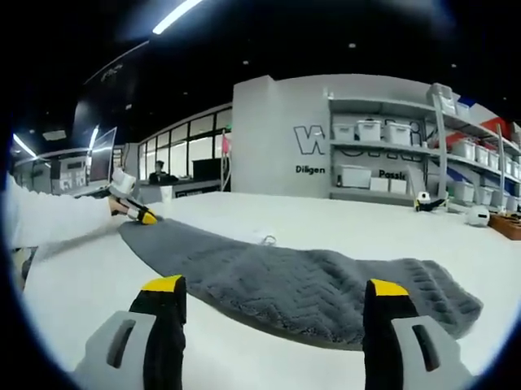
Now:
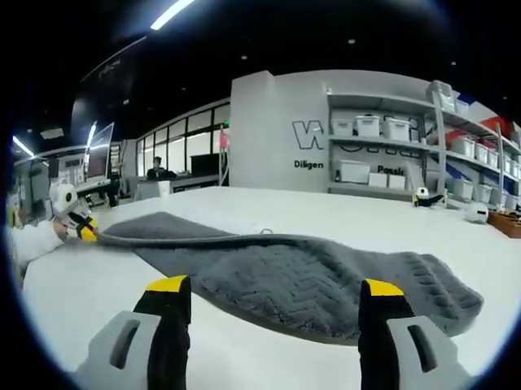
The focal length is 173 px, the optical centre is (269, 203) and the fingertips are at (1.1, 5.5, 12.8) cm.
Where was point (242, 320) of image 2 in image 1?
[245, 325]
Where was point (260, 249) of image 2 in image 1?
[263, 257]
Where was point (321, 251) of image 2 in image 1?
[323, 259]
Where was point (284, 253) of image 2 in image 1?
[287, 261]
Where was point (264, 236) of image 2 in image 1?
[267, 243]
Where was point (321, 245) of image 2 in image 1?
[324, 254]
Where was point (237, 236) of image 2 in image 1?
[240, 243]
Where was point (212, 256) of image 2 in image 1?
[217, 262]
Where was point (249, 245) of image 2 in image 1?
[253, 253]
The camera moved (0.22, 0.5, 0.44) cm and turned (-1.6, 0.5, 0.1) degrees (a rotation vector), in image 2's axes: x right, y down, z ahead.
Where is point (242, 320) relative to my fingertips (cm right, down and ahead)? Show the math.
Same point in image 1: (245, 325)
Lens distortion: too large to triangulate
Depth: about 13.6 cm
Right of the camera: about -2.7 cm
Down from the camera: about 11.2 cm
From the fingertips = (right, down, depth) - fingertips = (-2.7, 11.2, 13.6) - (1.1, 5.5, 12.8) = (-3.8, 5.7, 0.8) cm
Between the fingers? no
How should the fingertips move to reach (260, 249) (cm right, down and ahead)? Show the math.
Same point in image 1: (263, 257)
Lens distortion: small
Without the rotation = (263, 257) rotated by (1.6, -0.5, -0.1) degrees = (262, 252)
Parallax in y = 252 - 249 = 3 px, too small to triangulate
Depth: about 26.9 cm
Right of the camera: about -1.6 cm
Down from the camera: about 7.4 cm
From the fingertips = (right, down, depth) - fingertips = (-1.6, 7.4, 26.9) - (1.1, 5.5, 12.8) = (-2.7, 1.9, 14.1) cm
Between the fingers? no
